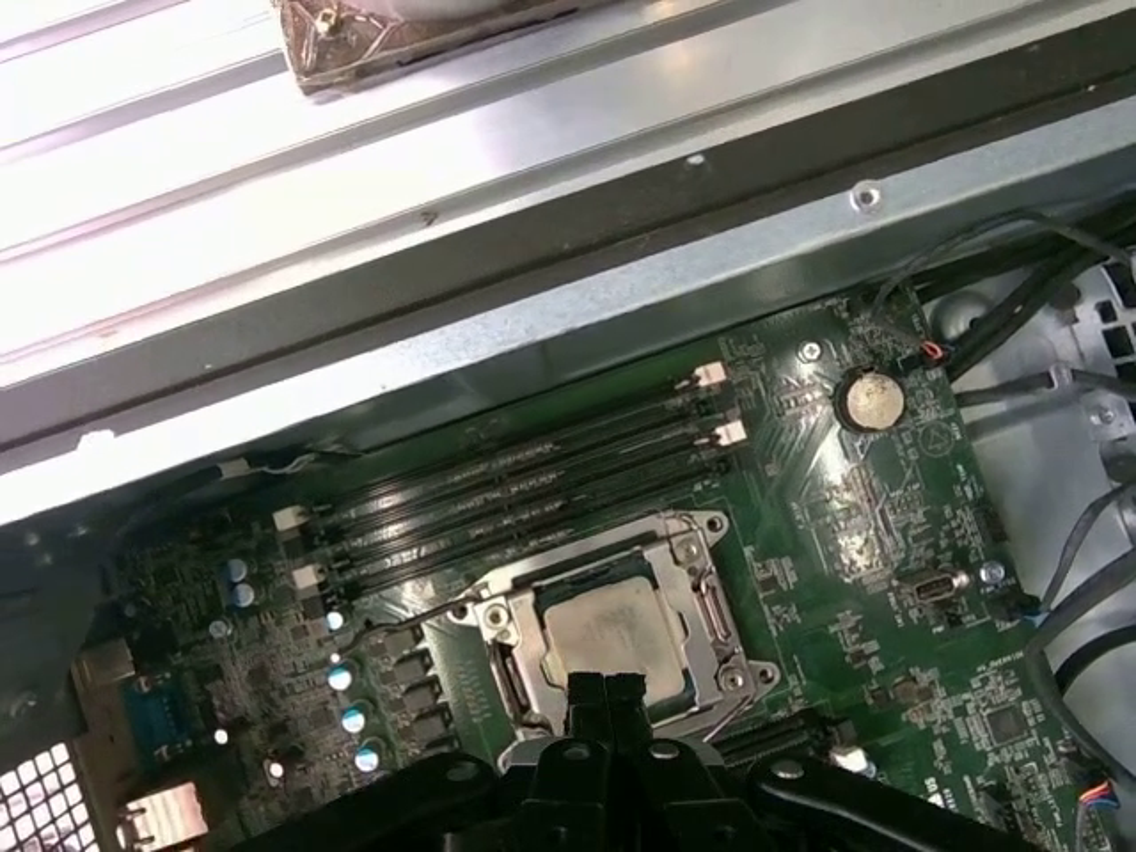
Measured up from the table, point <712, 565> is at 2.0 centimeters.
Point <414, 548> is 1.7 centimeters above the table.
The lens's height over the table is 26.4 centimeters.
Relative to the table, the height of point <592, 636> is 2.2 centimeters.
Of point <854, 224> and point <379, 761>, point <854, 224> is higher.
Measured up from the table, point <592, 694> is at 11.6 centimeters.
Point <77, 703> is 4.5 centimeters above the table.
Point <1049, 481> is 0.0 centimeters above the table.
